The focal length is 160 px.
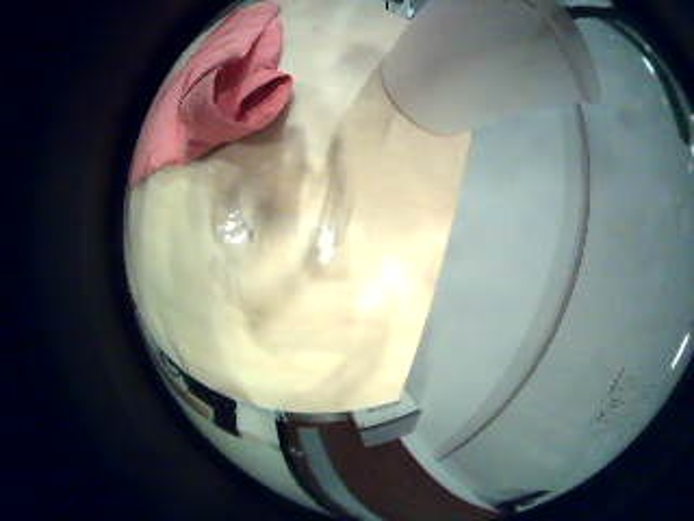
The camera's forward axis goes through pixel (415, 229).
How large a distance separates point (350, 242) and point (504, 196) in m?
0.657

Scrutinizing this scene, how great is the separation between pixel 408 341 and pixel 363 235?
20.5 centimetres

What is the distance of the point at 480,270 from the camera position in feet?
2.220

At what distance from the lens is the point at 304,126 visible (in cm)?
13.5

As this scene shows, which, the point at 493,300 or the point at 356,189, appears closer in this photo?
the point at 356,189

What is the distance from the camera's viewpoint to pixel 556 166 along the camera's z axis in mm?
457

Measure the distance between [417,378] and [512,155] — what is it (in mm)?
1416

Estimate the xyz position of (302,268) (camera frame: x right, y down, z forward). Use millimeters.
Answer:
(-127, 43, 156)

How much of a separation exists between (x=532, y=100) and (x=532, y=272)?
0.568 m

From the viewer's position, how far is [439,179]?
234mm

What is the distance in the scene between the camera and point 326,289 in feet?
0.567

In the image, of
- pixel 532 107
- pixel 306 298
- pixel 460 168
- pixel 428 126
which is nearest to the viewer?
pixel 532 107

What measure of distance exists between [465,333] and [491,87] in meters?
0.848

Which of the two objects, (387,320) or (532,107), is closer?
(532,107)

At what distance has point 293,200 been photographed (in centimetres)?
14.4

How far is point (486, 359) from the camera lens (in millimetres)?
546

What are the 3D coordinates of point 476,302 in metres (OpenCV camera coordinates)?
(0.265, 0.326, 0.660)

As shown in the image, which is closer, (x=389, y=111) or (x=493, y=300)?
(x=389, y=111)

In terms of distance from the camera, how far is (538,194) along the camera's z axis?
1.680 ft

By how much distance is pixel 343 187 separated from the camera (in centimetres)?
16.9

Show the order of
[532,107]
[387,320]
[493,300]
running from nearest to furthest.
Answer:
[532,107], [387,320], [493,300]

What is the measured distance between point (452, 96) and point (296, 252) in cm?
23.0

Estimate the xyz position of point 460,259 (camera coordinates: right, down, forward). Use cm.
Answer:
(21.8, 14.7, 77.4)
